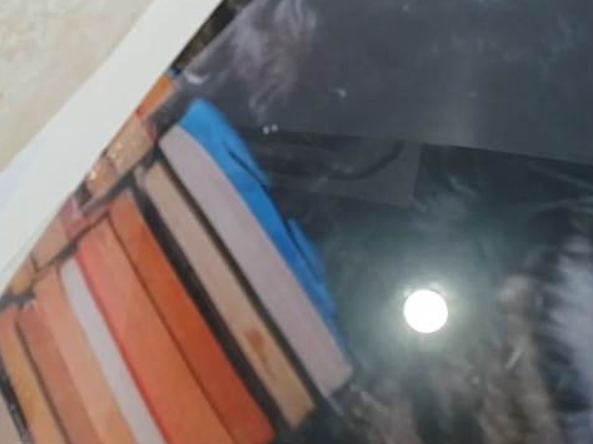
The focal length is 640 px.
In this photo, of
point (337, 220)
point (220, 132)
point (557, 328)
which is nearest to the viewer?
point (557, 328)

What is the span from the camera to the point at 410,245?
0.13 meters

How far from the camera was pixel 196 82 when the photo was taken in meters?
0.17

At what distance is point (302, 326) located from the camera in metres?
0.13

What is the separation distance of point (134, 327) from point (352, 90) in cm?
7.7

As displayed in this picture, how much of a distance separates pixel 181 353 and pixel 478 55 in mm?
94

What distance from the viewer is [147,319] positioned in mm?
150

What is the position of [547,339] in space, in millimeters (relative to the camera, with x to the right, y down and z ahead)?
(45, 21, 109)

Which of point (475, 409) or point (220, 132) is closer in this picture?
point (475, 409)

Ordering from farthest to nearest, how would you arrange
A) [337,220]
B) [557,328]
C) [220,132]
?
[220,132] → [337,220] → [557,328]

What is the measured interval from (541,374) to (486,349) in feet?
0.04

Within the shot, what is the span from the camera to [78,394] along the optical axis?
15.2cm

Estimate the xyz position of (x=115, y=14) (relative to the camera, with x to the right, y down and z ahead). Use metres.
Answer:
(-0.061, -0.071, 0.206)

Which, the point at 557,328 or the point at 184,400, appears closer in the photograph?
the point at 557,328

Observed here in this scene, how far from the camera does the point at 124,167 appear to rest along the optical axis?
171 millimetres

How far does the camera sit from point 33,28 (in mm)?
230

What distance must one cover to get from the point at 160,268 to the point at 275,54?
61 millimetres

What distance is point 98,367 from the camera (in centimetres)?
15.2

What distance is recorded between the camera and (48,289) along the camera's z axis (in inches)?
6.64

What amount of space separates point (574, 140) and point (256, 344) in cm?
7.7

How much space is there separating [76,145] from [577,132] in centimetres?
13.8

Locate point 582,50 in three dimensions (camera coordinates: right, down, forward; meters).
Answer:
(0.058, -0.035, 0.123)

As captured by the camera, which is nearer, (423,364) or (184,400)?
(423,364)
